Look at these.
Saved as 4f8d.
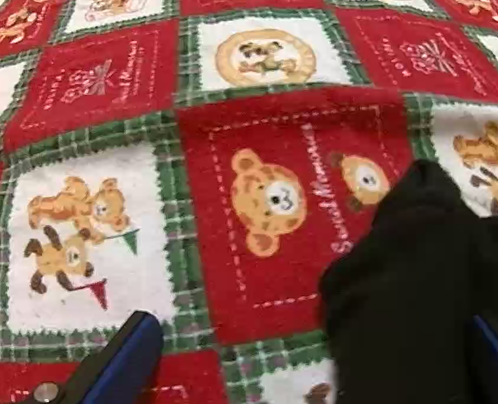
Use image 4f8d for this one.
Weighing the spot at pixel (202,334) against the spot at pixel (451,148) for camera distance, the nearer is the spot at pixel (202,334).
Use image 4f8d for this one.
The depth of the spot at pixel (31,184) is 14 cm.
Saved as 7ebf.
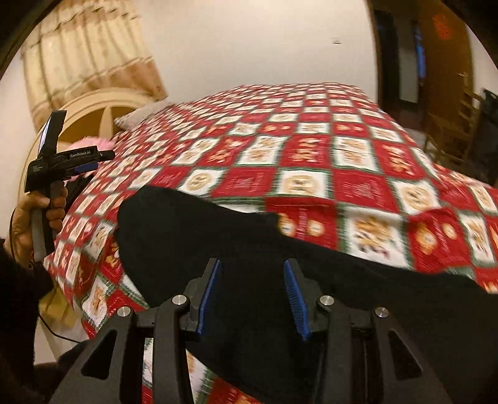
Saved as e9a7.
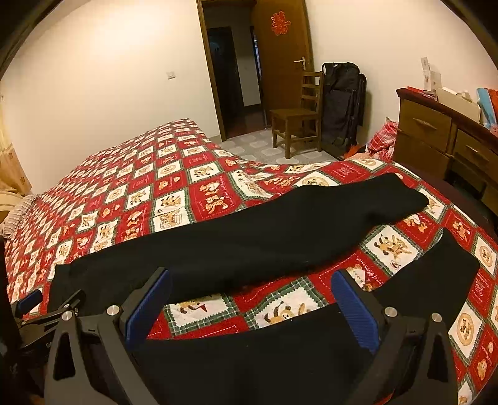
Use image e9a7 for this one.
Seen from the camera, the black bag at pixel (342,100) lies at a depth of 125 cm.
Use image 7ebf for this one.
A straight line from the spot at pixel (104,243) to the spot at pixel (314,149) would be 44 cm long.
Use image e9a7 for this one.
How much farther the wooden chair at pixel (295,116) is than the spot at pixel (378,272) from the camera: 131 cm.
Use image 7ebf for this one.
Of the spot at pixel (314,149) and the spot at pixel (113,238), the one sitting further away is the spot at pixel (314,149).
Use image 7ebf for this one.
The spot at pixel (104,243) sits 28 cm from the camera.
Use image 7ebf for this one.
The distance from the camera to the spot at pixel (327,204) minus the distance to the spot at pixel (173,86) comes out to -152 cm.
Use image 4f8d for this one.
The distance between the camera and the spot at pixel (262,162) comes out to 14 cm.
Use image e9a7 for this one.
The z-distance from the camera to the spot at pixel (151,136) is 91 cm.
